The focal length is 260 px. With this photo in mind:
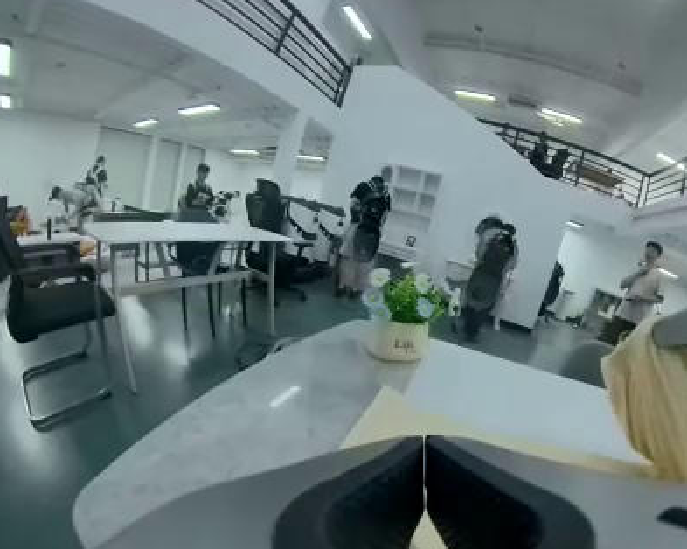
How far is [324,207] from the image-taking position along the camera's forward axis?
3.927m

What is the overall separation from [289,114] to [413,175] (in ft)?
6.953

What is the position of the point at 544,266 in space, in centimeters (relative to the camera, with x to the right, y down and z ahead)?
(283.3, -17.8, 307.0)

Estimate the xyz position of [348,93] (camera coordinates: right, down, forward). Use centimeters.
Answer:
(-5.8, -320.9, 437.0)

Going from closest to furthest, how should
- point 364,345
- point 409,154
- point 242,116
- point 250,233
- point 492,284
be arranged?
point 364,345 → point 250,233 → point 492,284 → point 409,154 → point 242,116

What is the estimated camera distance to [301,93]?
3.718 metres

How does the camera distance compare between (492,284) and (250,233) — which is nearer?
(250,233)

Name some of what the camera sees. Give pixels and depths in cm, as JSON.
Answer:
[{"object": "table", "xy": [513, 401], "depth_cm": 37.9}]

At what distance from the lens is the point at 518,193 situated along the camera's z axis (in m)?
3.185

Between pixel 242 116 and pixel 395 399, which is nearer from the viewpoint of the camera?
pixel 395 399

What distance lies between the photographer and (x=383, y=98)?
13.212 feet

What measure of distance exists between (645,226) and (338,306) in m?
5.429

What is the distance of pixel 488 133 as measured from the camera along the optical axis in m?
3.294

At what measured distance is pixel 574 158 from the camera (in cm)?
394.6

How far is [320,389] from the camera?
38.0 centimetres

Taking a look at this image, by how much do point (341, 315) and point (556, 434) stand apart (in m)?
2.517

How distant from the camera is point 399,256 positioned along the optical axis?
3.653 metres

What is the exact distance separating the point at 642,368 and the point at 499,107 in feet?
30.300
